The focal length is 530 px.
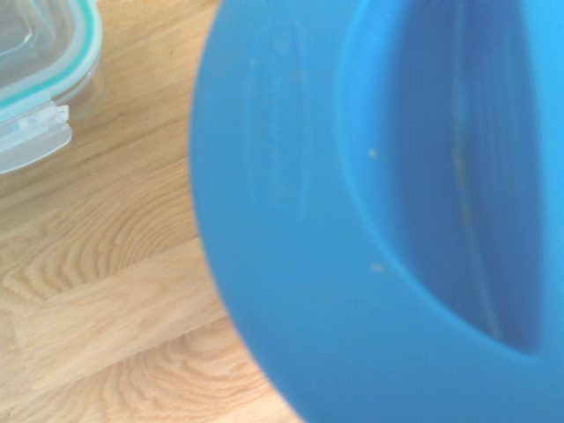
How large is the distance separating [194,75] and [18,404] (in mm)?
222

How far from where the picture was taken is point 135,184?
332mm

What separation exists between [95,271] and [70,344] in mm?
43

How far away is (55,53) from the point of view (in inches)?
11.09

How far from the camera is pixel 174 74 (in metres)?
0.347

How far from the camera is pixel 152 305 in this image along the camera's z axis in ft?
1.042

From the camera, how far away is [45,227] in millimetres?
327

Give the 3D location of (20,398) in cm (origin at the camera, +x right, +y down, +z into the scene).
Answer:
(-14.9, 11.0, 30.7)

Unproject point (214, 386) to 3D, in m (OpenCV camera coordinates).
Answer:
(-0.039, 0.103, 0.308)

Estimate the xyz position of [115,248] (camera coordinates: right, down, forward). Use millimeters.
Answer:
(-101, 25, 324)

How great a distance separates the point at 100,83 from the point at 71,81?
7.0 centimetres

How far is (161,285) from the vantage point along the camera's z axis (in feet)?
1.049

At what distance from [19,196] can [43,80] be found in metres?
0.091

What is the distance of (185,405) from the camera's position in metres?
0.306

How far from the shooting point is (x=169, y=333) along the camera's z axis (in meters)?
0.314

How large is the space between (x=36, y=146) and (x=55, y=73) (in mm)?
40

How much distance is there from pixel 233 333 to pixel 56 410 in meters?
0.108

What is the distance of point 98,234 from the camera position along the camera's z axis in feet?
1.069
